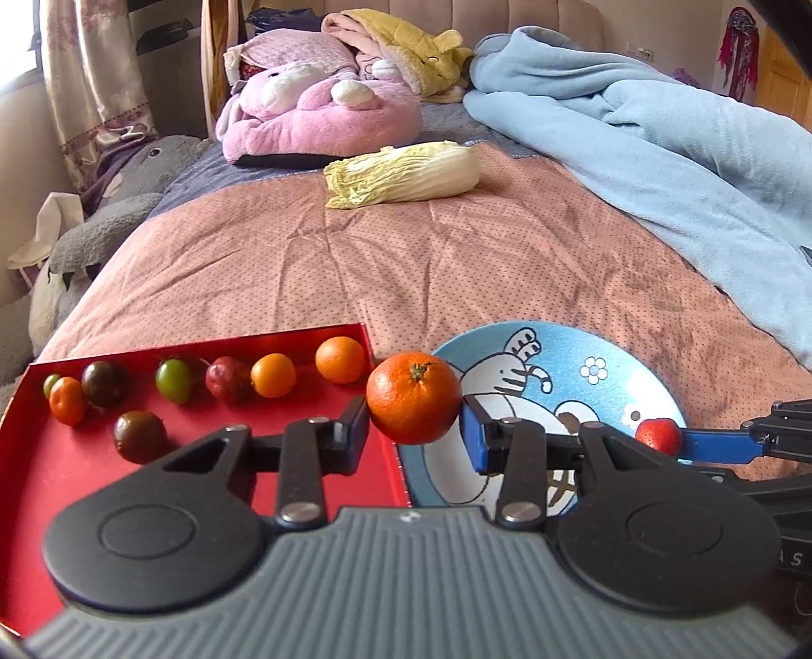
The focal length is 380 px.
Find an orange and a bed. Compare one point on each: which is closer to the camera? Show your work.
Orange: at (413, 398), depth ≈ 13.9 cm
Bed: at (457, 263), depth ≈ 38.5 cm
Comparison: 13.9 < 38.5
Closer: orange
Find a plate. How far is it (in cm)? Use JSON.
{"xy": [634, 370], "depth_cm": 25.9}
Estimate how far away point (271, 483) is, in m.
0.196
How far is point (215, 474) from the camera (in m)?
0.069
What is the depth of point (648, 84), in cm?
47.5
